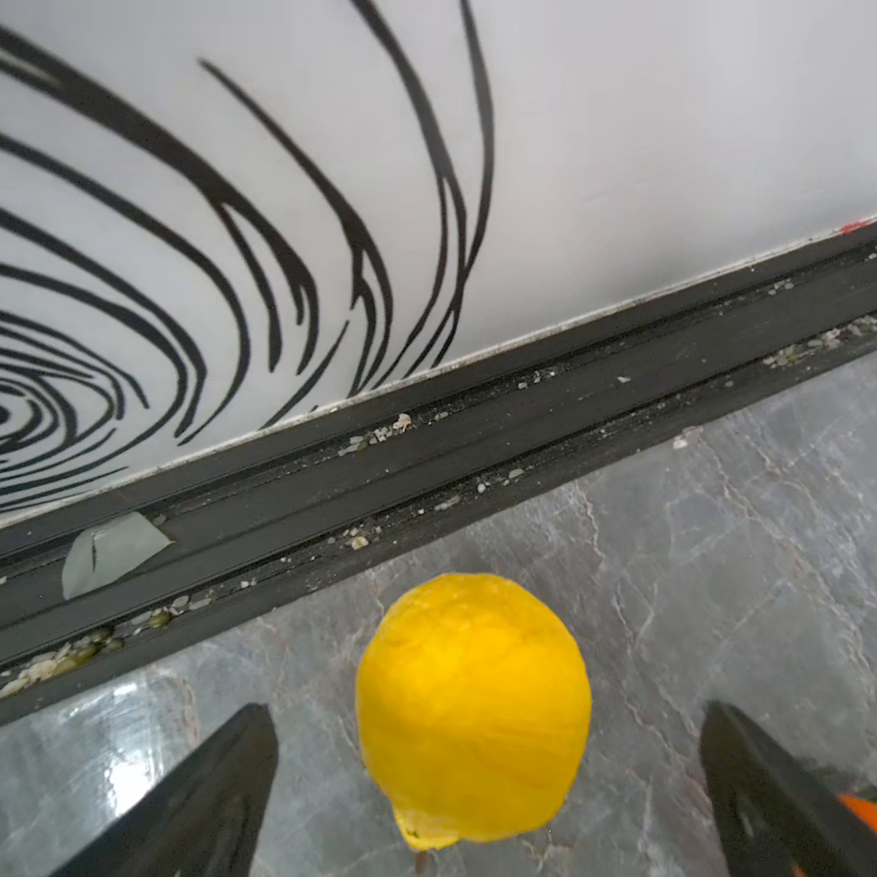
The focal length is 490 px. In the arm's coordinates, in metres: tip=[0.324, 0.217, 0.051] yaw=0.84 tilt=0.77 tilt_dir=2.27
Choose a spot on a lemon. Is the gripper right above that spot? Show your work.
Lemon: pixel (473, 699)
Where the gripper would land: (482, 721)
Error right in the image ≈ -0.002 m
Error up in the image ≈ 0.004 m
Image right, in the arm's axes = (cos(yaw), sin(yaw)) = (cos(0.84), sin(0.84)) = (0.667, 0.745)
Image up, in the arm's axes = (-sin(yaw), cos(yaw)) = (-0.745, 0.667)
Move = error right × image right + error up × image up = -0.002 × (0.667, 0.745) + 0.004 × (-0.745, 0.667) = (-0.004, 0.001) m
New position = tip + move = (0.324, 0.217) + (-0.004, 0.001) = (0.320, 0.218) m
Length of the move = √((-0.004)² + 0.001²) = 0.004 m
Lined up (within 0.02 m)? 0.004 < 0.02, so yes
